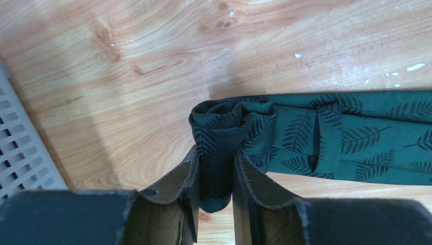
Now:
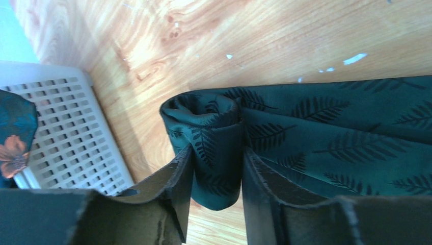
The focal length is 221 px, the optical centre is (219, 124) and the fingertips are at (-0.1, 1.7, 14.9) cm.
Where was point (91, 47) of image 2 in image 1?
[27, 20]
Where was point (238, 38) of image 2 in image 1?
[314, 39]
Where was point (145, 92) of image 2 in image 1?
[147, 90]
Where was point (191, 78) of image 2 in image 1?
[238, 75]
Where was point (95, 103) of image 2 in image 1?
[19, 106]
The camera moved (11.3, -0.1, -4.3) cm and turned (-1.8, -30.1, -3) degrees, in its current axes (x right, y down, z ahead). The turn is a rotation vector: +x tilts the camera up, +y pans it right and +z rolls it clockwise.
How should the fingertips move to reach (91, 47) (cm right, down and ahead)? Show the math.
Same point in image 1: (27, 20)
Lens distortion: small
With the camera's turn undone = (27, 20) rotated by (1.8, 30.1, 3) degrees = (179, 31)
Parallax in x = 179 − 91 = 88 px
Pixels from centre = 179 − 219 = -40 px
Depth = (focal length × move right − pixels from centre × move ahead) ÷ parallax = (221 × 11.3 − (-40) × (-4.3)) ÷ 88 = (2497.3 − 172) ÷ 88 = 2325.3 ÷ 88 = 26.4 cm
Right of the camera ≈ -15.4 cm
Down from the camera ≈ -9.3 cm
Offset = (right, down, depth) − fingertips = (-15.4, -9.3, 26.4) − (-0.1, 1.7, 14.9) = (-15.3, -11.0, 11.5) cm
If I closed now, would that point be between the fingertips? no
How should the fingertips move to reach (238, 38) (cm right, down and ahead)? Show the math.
Same point in image 1: (314, 39)
Lens distortion: small
With the camera's turn undone = (314, 39) rotated by (1.8, 30.1, 3) degrees = (530, -7)
Parallax in x = 530 − 238 = 292 px
Pixels from centre = 530 − 219 = 311 px
Depth = (focal length × move right − pixels from centre × move ahead) ÷ parallax = (221 × 11.3 − 311 × (-4.3)) ÷ 292 = (2497.3 − (-1337.3)) ÷ 292 = 3834.6 ÷ 292 = 13.1 cm
Right of the camera = (x − centre x) × depth ÷ focal length = (238 − 219) × 13.1 ÷ 221 = 1.1 cm
Down from the camera = (y − centre y) × depth ÷ focal length = (38 − 124) × 13.1 ÷ 221 = -5.1 cm
Offset = (right, down, depth) − fingertips = (1.1, -5.1, 13.1) − (-0.1, 1.7, 14.9) = (1.2, -6.8, -1.8) cm
If I closed now, would that point be between the fingertips? no
